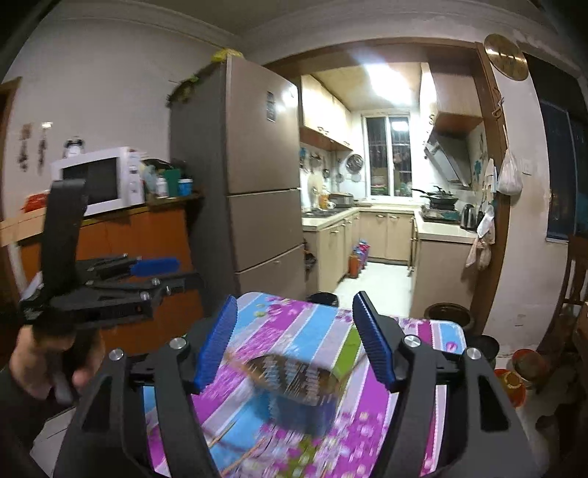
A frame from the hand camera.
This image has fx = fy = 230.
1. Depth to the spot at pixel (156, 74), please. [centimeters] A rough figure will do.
92 cm
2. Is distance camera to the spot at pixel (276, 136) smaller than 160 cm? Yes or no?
yes
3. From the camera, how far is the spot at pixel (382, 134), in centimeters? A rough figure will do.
302 cm
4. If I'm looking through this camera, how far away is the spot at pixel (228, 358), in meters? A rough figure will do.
0.50 m
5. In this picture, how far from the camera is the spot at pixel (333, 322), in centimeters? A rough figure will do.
64 cm
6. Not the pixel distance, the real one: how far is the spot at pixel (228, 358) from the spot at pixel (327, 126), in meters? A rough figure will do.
2.40 m
